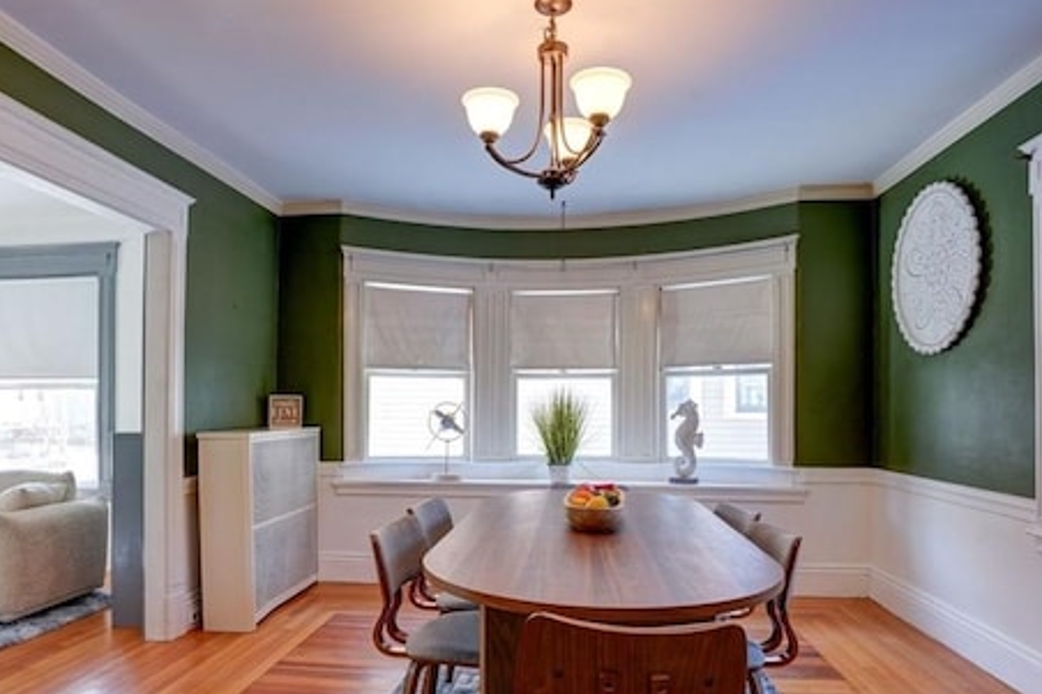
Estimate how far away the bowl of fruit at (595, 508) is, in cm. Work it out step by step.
Opposite edges: (565, 508), (622, 508)
Actual span ≈ 18.5 cm
Span in pixels = 622 - 565 = 57 px
Focal length ≈ 710 px
Depth = focal length × actual span / span in pixels = 710 × 18.5 / 57 = 230.4 cm
